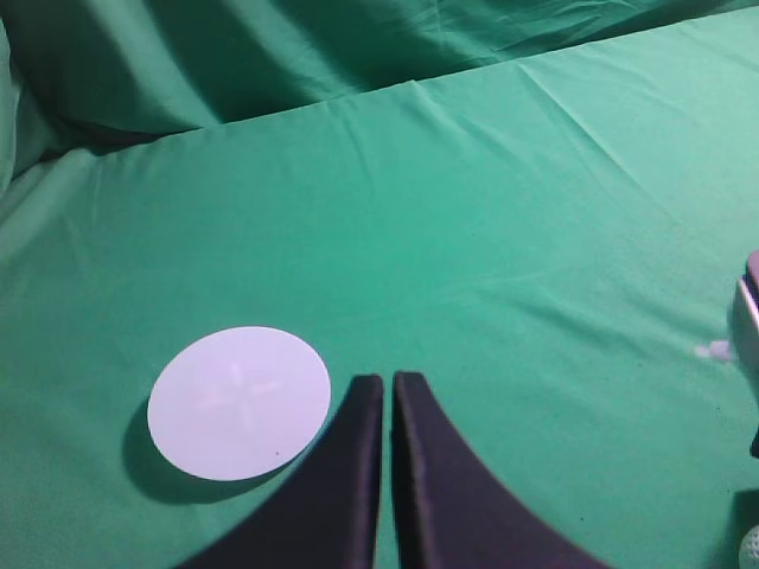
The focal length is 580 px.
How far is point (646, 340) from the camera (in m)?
0.39
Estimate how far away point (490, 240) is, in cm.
48.7
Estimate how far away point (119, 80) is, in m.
0.64
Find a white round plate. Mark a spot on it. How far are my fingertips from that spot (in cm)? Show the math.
Where the fingertips would meet: at (391, 418), depth: about 12.0 cm
White round plate: at (238, 403), depth: about 38.7 cm
Ahead = object depth - fingertip depth = 38.7 - 12.0 = 26.7 cm
Right of the fingertips: about -9.6 cm
Down from the fingertips: about 6.0 cm
Straight-line distance = sqrt(ahead^2 + right^2 + down^2) = sqrt(26.7^2 + (-9.6)^2 + 6.0^2) = 29.0 cm
